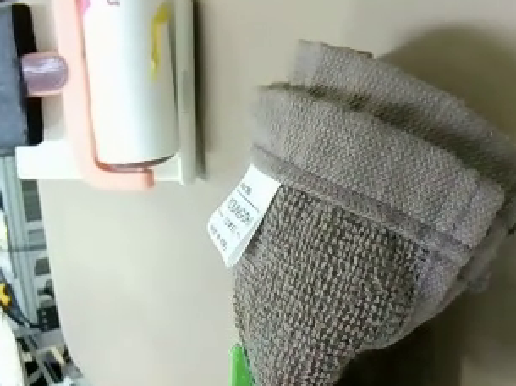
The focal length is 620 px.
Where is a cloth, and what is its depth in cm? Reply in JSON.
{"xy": [388, 219], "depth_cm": 11.9}
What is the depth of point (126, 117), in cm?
31.5
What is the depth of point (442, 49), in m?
0.192
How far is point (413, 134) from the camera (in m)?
0.128
